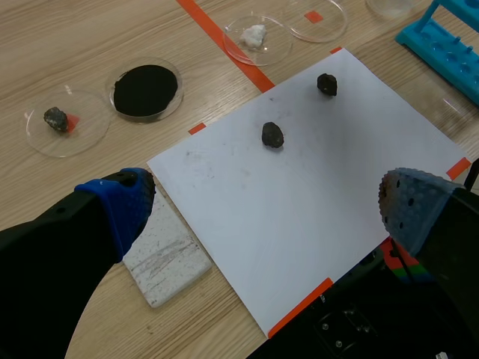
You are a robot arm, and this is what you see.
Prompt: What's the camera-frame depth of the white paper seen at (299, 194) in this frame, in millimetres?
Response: 309 millimetres

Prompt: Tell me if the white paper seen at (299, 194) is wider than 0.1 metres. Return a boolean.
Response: True

